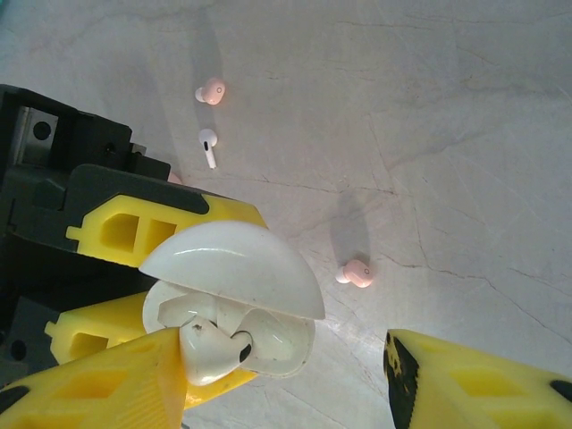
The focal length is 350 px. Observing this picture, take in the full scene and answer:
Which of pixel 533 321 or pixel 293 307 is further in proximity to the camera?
pixel 533 321

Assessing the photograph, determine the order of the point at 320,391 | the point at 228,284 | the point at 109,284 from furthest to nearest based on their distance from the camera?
the point at 320,391 > the point at 109,284 > the point at 228,284

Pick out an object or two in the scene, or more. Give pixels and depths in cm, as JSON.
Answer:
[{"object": "pink earbud", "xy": [357, 274], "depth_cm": 25.1}, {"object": "stemmed white earbud", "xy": [207, 146], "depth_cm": 28.7}, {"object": "white charging case", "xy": [234, 269], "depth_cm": 8.0}]

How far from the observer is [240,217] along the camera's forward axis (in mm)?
104

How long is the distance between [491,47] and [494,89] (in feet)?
0.086

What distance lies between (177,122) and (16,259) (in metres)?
0.227

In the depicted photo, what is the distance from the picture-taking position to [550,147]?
0.212 metres

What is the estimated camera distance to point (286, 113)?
272 mm

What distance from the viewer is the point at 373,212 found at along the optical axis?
0.836ft

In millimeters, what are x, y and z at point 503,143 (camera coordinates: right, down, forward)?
(141, -46, 221)

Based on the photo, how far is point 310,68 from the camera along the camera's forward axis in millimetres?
262

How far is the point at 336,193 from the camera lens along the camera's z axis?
263 mm

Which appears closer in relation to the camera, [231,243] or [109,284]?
[231,243]

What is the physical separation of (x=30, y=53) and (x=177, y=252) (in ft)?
1.371

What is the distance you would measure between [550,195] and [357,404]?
7.92 inches

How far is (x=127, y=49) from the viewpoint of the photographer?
323mm

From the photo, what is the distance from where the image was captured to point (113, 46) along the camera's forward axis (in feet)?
1.079

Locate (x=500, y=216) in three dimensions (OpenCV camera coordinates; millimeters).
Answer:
(141, 1, 225)
